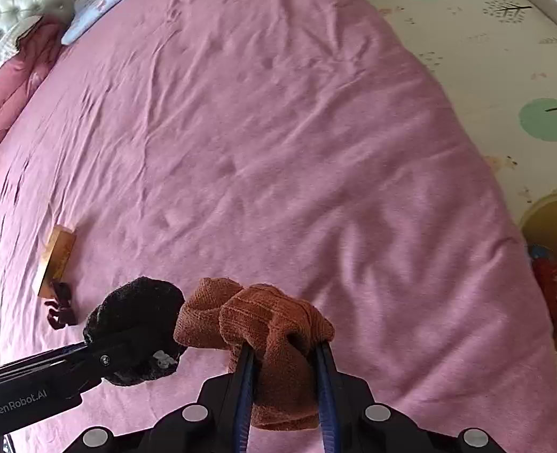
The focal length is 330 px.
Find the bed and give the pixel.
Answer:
(284, 123)

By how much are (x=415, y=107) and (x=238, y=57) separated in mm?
265

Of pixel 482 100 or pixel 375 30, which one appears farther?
pixel 482 100

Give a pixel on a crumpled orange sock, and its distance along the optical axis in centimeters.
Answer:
(268,337), 11.5 centimeters

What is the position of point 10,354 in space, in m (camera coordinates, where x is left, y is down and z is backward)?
(0.609, 0.262, -0.512)

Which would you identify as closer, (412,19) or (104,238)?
(104,238)

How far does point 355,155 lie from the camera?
0.985 ft

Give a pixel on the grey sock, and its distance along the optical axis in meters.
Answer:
[138, 327], 0.162 meters

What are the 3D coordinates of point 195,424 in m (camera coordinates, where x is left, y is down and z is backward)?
(0.021, 0.048, -0.068)

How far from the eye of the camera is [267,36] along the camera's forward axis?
0.424 m

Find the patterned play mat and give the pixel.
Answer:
[551, 70]

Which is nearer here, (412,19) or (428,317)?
(428,317)

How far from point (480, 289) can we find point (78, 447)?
25.9cm

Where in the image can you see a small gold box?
[56, 260]

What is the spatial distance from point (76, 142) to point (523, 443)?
852mm

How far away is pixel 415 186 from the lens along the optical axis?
269 millimetres

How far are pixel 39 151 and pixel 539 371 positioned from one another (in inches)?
43.92

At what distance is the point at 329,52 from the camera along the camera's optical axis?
0.367 meters

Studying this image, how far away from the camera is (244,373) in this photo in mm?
98

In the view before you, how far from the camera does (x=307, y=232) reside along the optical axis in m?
0.292

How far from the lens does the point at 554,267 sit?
0.529m

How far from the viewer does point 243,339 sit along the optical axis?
12.1 cm
